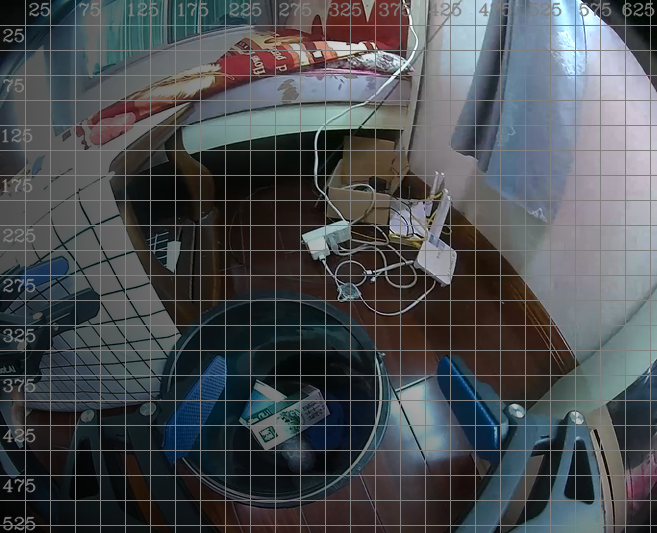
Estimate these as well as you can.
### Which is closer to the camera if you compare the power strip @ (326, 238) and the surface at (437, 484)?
surface at (437, 484)

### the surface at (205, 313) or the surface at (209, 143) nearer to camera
surface at (205, 313)

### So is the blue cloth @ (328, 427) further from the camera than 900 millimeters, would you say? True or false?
False

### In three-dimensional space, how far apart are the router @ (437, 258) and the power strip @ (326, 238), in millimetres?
309

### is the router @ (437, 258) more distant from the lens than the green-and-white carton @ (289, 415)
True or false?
True

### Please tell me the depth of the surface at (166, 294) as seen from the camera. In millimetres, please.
228

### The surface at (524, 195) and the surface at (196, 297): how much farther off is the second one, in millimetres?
157

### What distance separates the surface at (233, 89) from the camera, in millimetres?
508

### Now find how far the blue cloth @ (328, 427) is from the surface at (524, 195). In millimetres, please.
534

